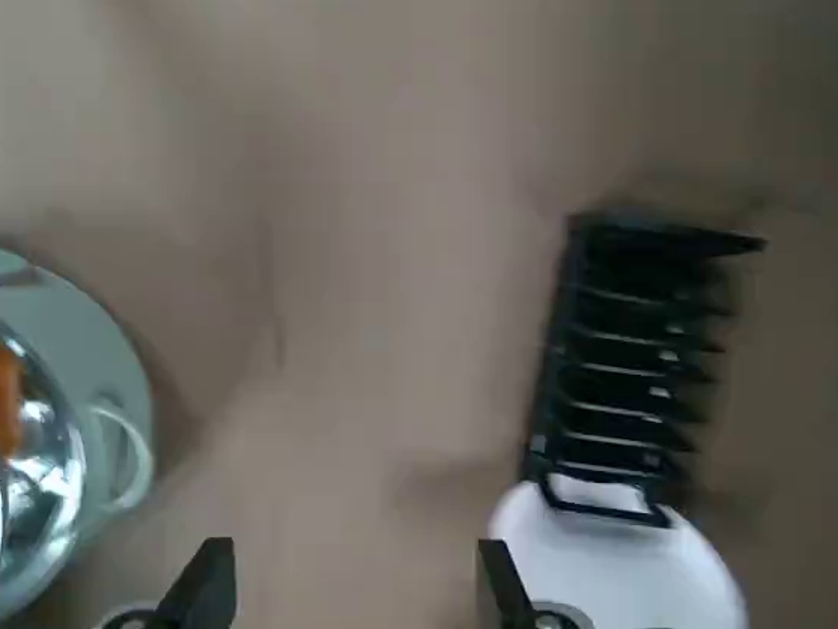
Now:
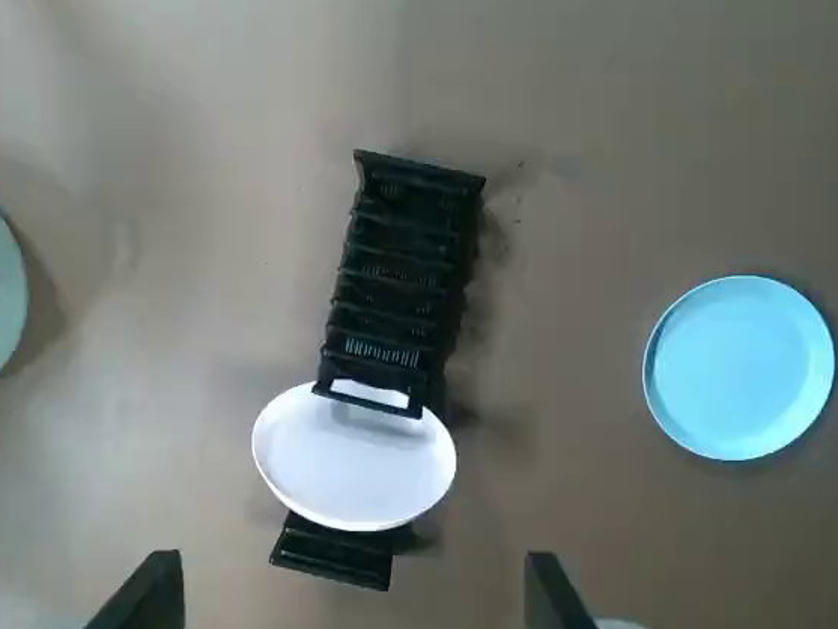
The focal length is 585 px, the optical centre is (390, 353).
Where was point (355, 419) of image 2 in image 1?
[580, 523]
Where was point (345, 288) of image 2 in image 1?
[569, 375]
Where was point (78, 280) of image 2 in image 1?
[210, 381]
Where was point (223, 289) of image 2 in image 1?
[397, 378]
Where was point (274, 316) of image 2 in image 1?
[462, 405]
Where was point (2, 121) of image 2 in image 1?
[91, 185]
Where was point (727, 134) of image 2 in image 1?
out of view
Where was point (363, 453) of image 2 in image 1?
[607, 571]
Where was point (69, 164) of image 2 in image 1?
[187, 236]
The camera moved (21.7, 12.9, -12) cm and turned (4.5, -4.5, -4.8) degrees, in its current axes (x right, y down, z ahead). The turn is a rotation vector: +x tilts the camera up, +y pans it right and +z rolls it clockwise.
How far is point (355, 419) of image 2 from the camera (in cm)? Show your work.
Same point in image 1: (580, 523)
Lens distortion: small
Corrected for the turn = (580, 523) rotated by (-4.5, 4.5, 4.8) degrees = (620, 598)
Shift in x = 620 - 355 = 265 px
Pixels from centre = 620 - 390 = 230 px
Depth = (focal length * move right - pixels from centre * move ahead) / shift = (585 * 21.7 - 230 * (-12)) / 265 = (12694.5 - (-2760)) / 265 = 15454.5 / 265 = 58.3 cm
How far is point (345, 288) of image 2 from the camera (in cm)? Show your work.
Same point in image 1: (569, 375)
Lens distortion: small
Corrected for the turn = (569, 375) rotated by (-4.5, 4.5, 4.8) degrees = (618, 440)
Shift in x = 618 - 345 = 273 px
Pixels from centre = 618 - 390 = 228 px
Depth = (focal length * move right - pixels from centre * move ahead) / shift = (585 * 21.7 - 228 * (-12)) / 273 = (12694.5 - (-2736)) / 273 = 15430.5 / 273 = 56.5 cm
